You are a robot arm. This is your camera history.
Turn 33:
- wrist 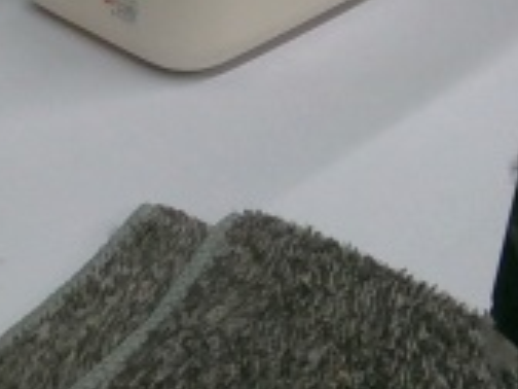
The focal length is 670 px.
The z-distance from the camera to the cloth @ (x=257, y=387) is 0.19 m.
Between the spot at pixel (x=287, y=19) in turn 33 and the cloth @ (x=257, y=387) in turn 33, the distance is 0.24 m.
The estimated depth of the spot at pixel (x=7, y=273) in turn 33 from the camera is 0.24 m.
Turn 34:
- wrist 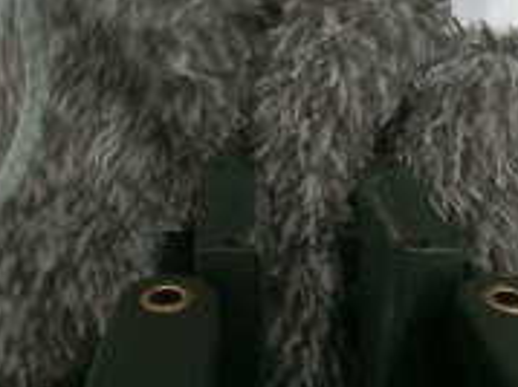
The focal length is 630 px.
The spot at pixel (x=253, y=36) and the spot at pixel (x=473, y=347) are 0.07 m apart.
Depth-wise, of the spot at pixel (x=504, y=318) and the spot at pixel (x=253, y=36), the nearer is the spot at pixel (x=504, y=318).
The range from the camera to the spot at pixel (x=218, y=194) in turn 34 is 0.09 m.
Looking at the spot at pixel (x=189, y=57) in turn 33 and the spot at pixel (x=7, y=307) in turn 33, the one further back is the spot at pixel (x=189, y=57) in turn 33.
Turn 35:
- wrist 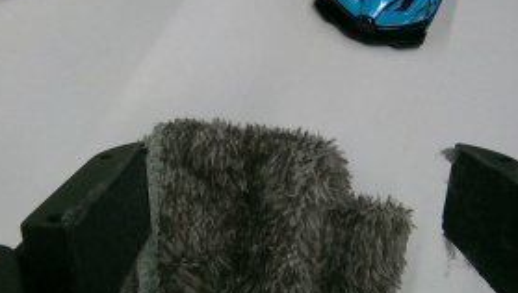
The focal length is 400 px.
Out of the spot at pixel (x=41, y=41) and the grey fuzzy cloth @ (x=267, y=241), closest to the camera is the grey fuzzy cloth @ (x=267, y=241).
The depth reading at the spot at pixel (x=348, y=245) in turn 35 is 0.14 m.
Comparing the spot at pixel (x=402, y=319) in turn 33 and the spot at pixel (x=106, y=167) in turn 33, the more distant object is the spot at pixel (x=106, y=167) in turn 33.
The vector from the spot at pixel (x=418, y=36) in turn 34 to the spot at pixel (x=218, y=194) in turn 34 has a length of 0.05 m.
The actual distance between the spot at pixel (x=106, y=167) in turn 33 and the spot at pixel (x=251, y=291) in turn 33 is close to 0.11 m.
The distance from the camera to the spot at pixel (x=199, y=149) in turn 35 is 0.14 m.
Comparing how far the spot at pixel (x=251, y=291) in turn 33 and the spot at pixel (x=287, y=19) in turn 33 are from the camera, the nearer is the spot at pixel (x=251, y=291) in turn 33.
